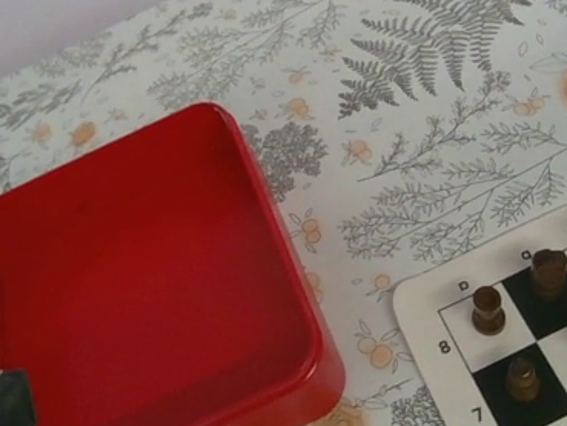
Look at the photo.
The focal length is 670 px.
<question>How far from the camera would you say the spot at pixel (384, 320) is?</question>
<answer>14.2 in.</answer>
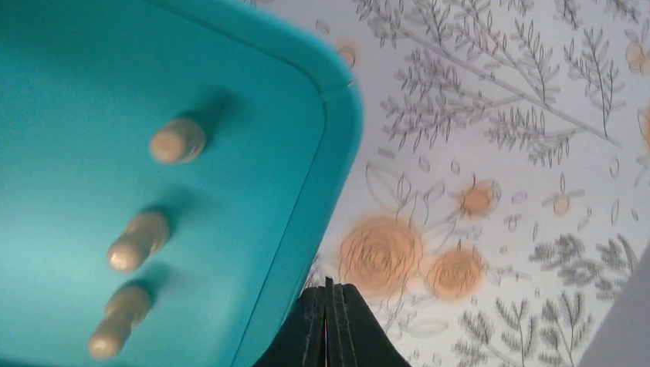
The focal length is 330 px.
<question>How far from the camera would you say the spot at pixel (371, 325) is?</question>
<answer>2.6 in.</answer>
